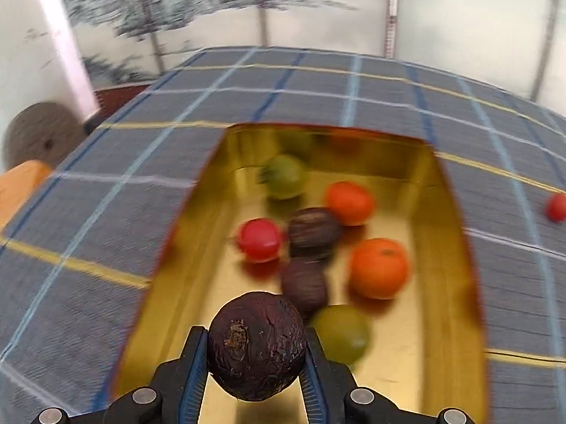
Question: For the red tomato-like fruit seen at (259, 237), is its width over 0.015 meters?
(A) No
(B) Yes
Answer: (B)

Question: Taking depth into account, what's the distance between the red tomato-like fruit seen at (259, 237) and the orange stool seen at (1, 198)?
(A) 0.391 meters
(B) 0.780 meters
(C) 0.553 meters
(D) 1.102 meters
Answer: (B)

Question: Distance from camera: which is greater, the red tomato-like fruit seen at (259, 237) or the orange stool?
(A) the orange stool
(B) the red tomato-like fruit
Answer: (A)

